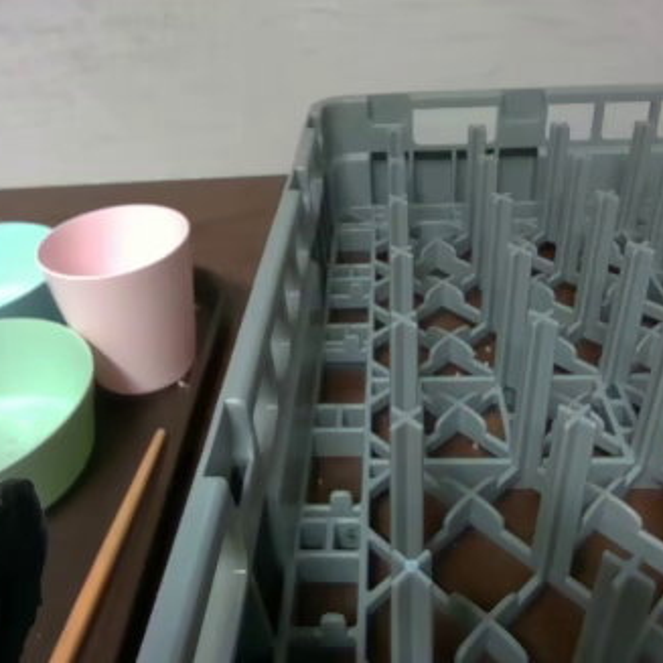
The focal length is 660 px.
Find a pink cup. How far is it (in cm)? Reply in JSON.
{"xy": [112, 254], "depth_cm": 36.1}
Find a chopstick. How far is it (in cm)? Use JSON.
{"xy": [104, 562], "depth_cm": 26.5}
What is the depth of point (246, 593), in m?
0.182
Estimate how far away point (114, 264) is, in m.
0.363
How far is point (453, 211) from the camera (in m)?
0.485
